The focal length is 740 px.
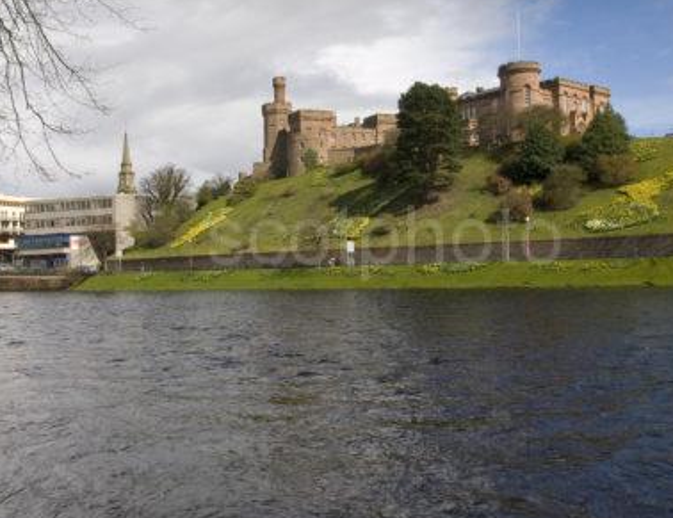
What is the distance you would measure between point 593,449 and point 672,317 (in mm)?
20567

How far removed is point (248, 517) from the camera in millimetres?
11049

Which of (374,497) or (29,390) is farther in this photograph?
(29,390)

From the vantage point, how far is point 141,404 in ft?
65.1

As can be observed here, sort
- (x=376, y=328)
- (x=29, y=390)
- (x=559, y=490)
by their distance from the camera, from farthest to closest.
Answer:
(x=376, y=328) > (x=29, y=390) > (x=559, y=490)

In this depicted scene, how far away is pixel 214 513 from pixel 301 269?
6486 centimetres

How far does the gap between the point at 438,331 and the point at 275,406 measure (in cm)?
1384

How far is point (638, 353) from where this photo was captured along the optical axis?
2253cm

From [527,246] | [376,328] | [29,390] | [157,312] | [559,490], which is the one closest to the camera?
[559,490]

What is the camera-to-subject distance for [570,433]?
14.2 meters

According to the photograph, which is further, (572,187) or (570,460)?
(572,187)

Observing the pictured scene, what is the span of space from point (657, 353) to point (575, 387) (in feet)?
18.9

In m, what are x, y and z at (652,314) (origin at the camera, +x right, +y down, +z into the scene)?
(14.48, 2.53, 32.86)

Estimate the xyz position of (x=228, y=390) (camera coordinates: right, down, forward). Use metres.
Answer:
(-2.96, 3.69, 21.08)

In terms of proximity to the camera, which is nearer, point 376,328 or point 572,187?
point 376,328

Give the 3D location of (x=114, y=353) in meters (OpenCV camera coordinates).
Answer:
(-8.95, 3.84, 30.99)

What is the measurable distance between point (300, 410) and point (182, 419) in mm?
2755

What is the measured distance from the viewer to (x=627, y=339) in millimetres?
25489

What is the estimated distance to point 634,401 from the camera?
53.9ft

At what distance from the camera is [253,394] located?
66.7ft

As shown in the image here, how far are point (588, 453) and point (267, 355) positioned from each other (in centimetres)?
1629

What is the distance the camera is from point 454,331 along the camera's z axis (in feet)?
101

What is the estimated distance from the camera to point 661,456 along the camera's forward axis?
12.5m
